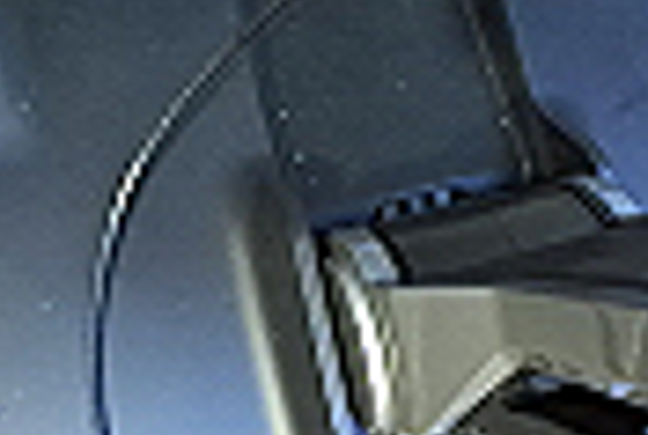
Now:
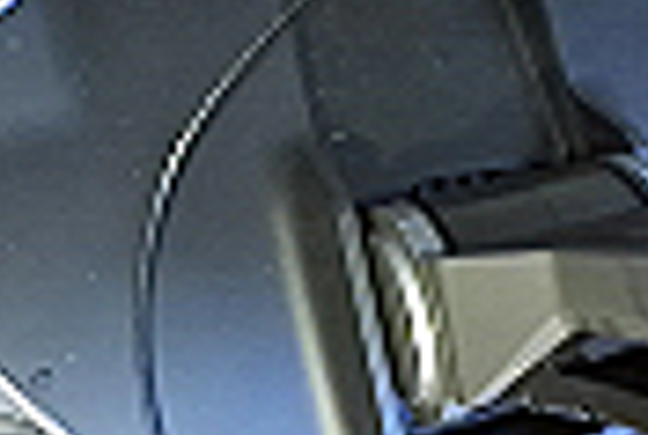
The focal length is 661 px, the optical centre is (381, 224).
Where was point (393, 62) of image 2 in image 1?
[357, 80]
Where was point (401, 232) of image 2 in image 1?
[356, 262]
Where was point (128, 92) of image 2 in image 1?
[82, 115]
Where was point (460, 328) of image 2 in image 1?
[412, 357]
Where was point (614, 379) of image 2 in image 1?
[555, 416]
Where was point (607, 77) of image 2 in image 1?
[572, 94]
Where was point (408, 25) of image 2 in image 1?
[372, 43]
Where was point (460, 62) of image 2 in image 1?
[424, 80]
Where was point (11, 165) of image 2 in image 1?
out of view
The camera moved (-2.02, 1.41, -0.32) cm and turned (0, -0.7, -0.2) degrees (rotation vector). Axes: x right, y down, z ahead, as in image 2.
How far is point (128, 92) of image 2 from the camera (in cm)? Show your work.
Match in image 1: (82, 115)
Lens distortion: small
Without the rotation = (82, 115) rotated by (0, 0.7, 0.2) degrees = (92, 115)
Parallax in x = 92 − 128 = -36 px
Pixels from centre = 92 − 381 = -289 px
Depth = (focal length × move right − pixels from centre × move ahead) ÷ parallax = (661 × (-2.02) − (-289) × (-0.32)) ÷ (-36) = (-1335.22 − 92.48) ÷ (-36) = -1427.7 ÷ (-36) = 39.7 cm
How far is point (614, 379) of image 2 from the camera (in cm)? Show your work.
Match in image 1: (555, 416)
Lens distortion: small
Without the rotation = (555, 416) rotated by (0, 0.7, 0.2) degrees = (563, 417)
Parallax in x = 563 − 614 = -51 px
Pixels from centre = 563 − 381 = 182 px
Depth = (focal length × move right − pixels from centre × move ahead) ÷ parallax = (661 × (-2.02) − 182 × (-0.32)) ÷ (-51) = (-1335.22 − (-58.24)) ÷ (-51) = -1276.98 ÷ (-51) = 25.0 cm
